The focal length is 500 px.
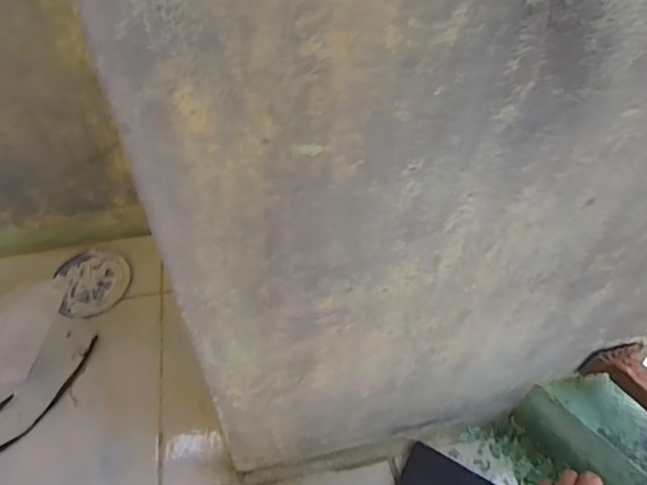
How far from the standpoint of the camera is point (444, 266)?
385mm

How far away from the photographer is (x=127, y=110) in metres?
0.21

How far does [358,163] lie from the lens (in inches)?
10.74

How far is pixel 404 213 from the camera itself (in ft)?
1.05

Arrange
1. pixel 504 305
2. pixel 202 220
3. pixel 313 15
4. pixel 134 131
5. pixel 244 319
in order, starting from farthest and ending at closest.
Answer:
pixel 504 305 > pixel 244 319 > pixel 202 220 > pixel 134 131 > pixel 313 15

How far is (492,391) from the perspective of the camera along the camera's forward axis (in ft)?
2.17

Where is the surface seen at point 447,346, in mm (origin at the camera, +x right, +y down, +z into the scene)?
(119, 96, 510)

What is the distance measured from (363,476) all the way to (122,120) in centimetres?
62.3

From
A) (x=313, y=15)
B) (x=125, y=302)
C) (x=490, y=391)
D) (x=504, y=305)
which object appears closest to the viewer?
(x=313, y=15)

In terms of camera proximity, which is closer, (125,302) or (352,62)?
(352,62)

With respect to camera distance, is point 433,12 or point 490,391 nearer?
point 433,12

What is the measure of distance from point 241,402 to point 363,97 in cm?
36.0

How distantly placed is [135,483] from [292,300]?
1.547ft

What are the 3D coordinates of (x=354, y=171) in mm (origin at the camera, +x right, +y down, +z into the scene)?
(17, -41, 276)

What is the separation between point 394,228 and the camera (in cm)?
33.0

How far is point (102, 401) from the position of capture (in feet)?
2.44

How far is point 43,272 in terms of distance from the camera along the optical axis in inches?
34.36

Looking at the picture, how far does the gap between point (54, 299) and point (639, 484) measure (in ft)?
2.52

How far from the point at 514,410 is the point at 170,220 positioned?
631 mm

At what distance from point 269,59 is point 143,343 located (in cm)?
66.1

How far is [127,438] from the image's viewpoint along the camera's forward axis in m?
0.72

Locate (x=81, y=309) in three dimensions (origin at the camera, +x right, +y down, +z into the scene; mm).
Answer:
(-392, 104, 822)

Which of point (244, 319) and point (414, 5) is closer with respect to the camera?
point (414, 5)
